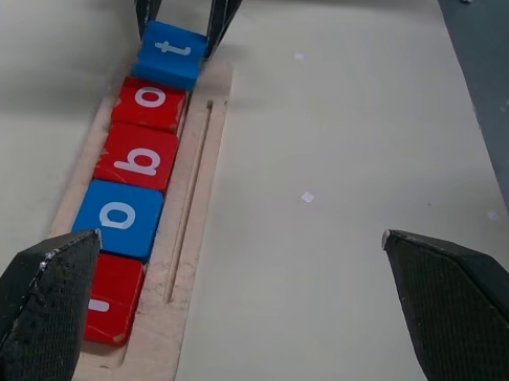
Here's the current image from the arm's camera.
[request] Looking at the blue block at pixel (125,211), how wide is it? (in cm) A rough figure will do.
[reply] 3cm
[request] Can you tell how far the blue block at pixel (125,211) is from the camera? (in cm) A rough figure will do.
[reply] 16cm
